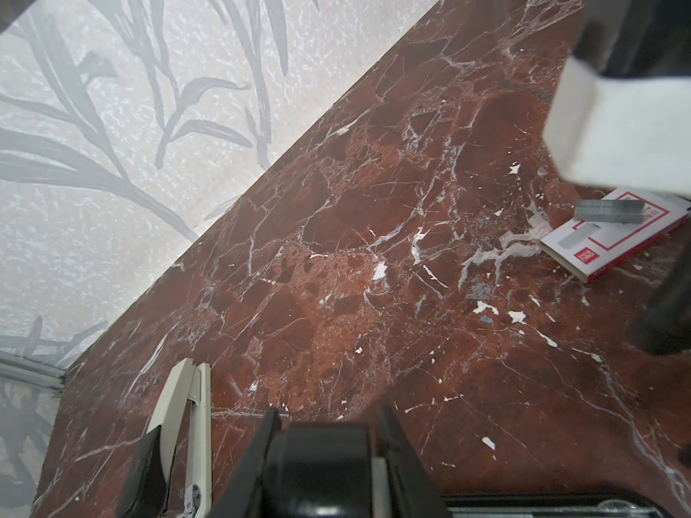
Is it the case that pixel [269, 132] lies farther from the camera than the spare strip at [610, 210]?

Yep

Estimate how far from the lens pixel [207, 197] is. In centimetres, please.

Approx. 56.7 centimetres

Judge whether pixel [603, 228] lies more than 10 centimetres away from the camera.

Yep

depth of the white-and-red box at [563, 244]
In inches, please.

Approx. 8.6 inches

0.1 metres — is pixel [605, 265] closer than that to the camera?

Nope

